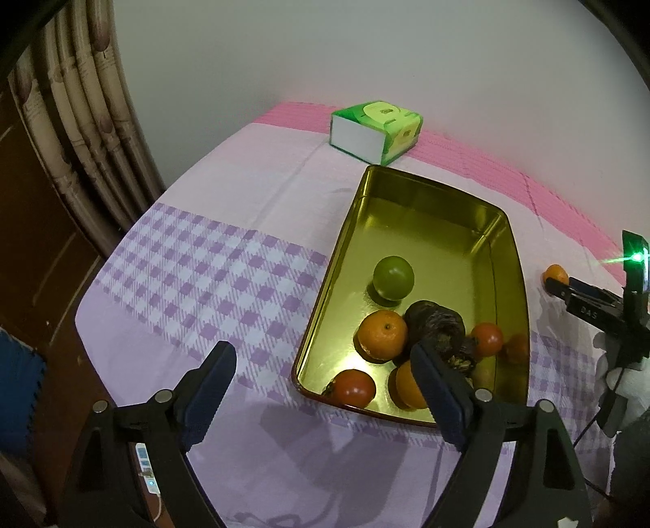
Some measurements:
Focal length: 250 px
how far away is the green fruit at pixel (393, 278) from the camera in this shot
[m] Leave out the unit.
0.196
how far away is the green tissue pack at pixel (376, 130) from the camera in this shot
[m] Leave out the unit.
0.290
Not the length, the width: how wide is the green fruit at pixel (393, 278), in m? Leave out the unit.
0.036
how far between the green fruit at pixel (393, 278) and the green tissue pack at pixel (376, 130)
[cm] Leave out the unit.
21.8
